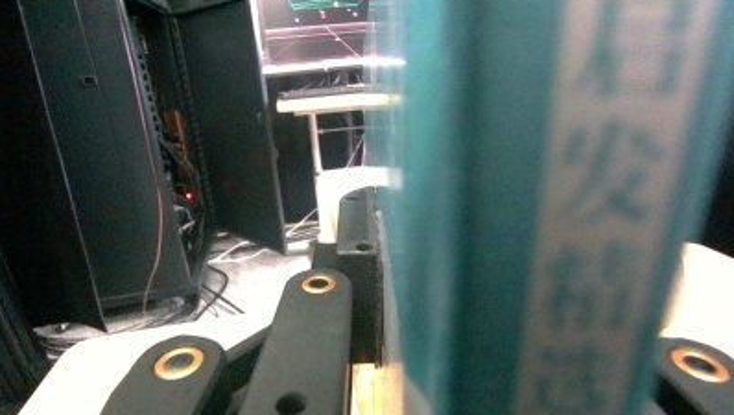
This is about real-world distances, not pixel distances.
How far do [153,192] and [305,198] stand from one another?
81.7 cm

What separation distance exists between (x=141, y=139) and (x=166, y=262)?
45.4 centimetres

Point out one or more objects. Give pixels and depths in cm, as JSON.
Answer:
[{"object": "thin teal-spined book", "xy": [557, 209], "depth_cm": 4.5}]

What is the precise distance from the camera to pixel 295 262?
1908 millimetres

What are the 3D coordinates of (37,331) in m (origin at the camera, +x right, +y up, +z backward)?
(-1.056, -0.396, -1.247)

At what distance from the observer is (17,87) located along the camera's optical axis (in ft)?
3.460

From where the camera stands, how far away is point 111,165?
4.143ft

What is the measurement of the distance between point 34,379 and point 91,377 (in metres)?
1.036

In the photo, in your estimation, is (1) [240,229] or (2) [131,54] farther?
(1) [240,229]

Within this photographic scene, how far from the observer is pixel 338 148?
2025 millimetres

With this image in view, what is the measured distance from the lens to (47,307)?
1.227 metres

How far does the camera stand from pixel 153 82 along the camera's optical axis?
1762 mm

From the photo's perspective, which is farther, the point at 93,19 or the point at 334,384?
the point at 93,19

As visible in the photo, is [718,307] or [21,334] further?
[21,334]

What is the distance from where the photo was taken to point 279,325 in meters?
0.068

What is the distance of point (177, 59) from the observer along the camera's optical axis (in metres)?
1.759

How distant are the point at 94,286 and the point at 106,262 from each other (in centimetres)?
12.2

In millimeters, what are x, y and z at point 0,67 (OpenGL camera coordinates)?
(-969, 371, -1032)
